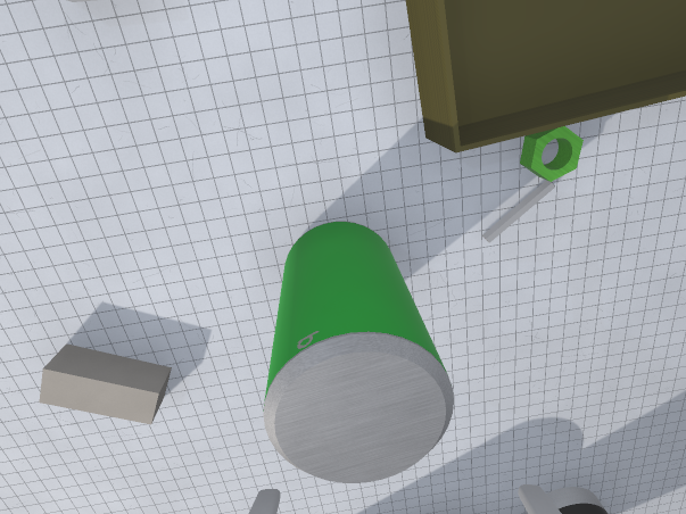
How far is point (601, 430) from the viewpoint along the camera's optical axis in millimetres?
320

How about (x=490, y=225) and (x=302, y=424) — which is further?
(x=490, y=225)

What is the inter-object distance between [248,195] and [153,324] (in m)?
0.104

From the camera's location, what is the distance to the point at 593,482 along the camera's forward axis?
0.344 meters

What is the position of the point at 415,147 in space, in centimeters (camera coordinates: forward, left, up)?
(22.4, -4.0, 6.0)

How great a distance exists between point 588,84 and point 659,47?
0.125 feet

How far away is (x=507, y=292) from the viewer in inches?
10.41

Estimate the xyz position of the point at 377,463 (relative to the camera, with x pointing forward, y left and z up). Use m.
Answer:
(0.146, -0.012, -0.074)

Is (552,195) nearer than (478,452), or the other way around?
(552,195)

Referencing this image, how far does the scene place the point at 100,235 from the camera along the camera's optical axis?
232 millimetres

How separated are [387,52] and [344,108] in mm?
34

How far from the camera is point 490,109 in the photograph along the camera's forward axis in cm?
21.6

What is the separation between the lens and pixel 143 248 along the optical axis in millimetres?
236

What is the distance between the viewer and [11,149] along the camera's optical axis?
0.212 meters

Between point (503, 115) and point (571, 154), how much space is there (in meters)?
0.042

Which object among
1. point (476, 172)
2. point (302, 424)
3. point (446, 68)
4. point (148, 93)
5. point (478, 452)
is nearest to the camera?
point (302, 424)

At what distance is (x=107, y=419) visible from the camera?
0.282m
